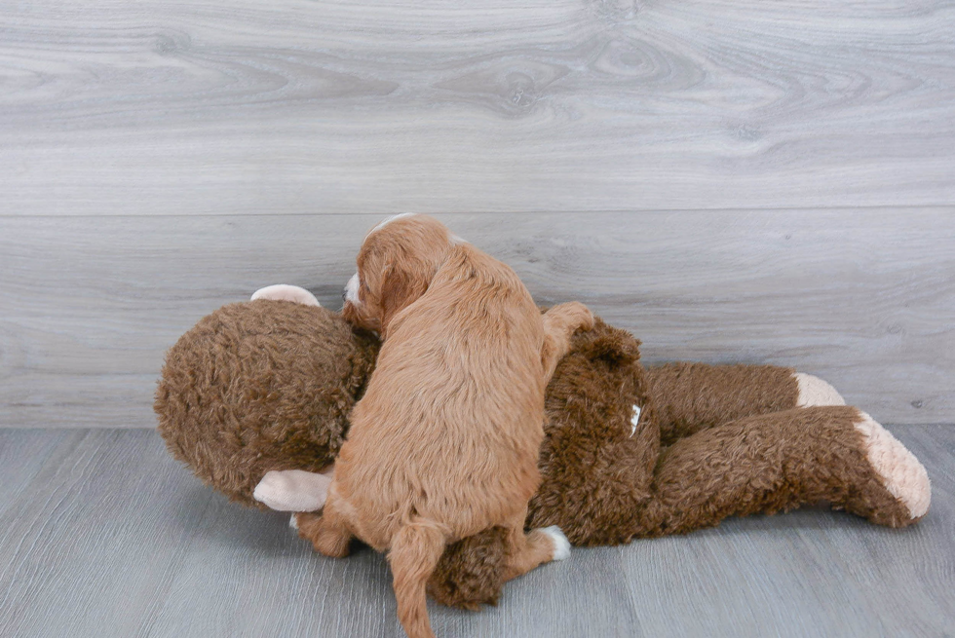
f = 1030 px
how long the brown teddy bear is in inches? Tell me briefly.
Answer: The estimated length of the brown teddy bear is 25.2 inches.
Any idea how wide the brown teddy bear is in inches? Tell me briefly.
Answer: The real-world width of the brown teddy bear is close to 9.3 inches.
Please report the distance between the lens and the brown teddy bear. (Unit: inches) Tell me briefly.
Answer: The brown teddy bear is at a depth of 33.7 inches.
